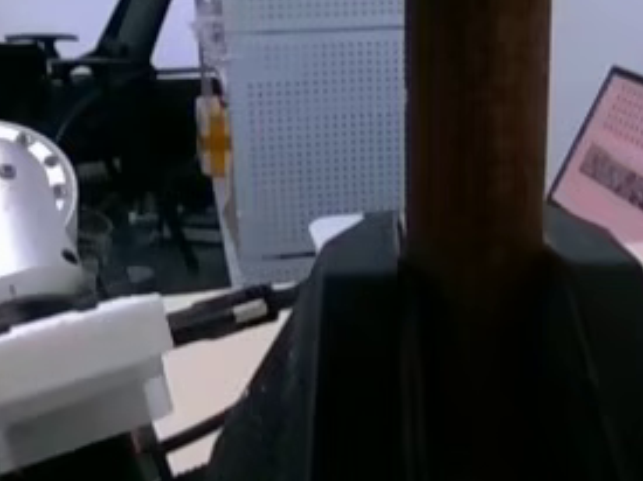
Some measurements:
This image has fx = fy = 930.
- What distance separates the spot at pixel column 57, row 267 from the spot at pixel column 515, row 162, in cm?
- 21.2 cm
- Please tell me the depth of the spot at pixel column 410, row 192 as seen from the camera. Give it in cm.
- 8.3 cm
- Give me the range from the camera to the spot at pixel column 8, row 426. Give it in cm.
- 20.6 cm
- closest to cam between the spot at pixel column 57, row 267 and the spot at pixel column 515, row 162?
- The spot at pixel column 515, row 162
